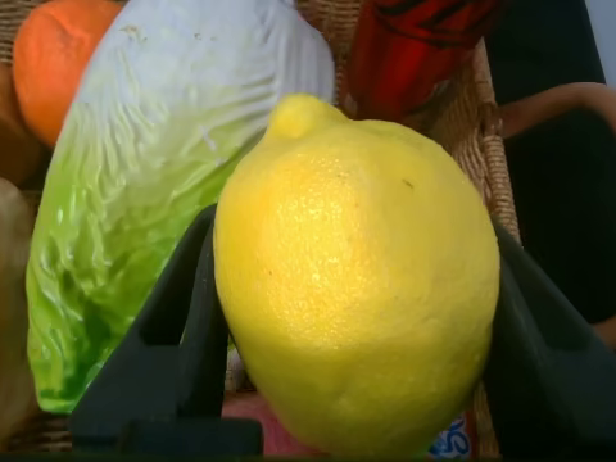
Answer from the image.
What depth would a depth sensor at the camera report for the point at (x=558, y=35)?
331 millimeters

What depth would a depth sensor at the camera report for the lemon near (x=356, y=268)?
77 millimeters

What depth would a depth sensor at the camera report for the point at (x=549, y=377)?
78 millimeters

What depth would a depth sensor at the camera report for the point at (x=533, y=325)?
88 millimeters

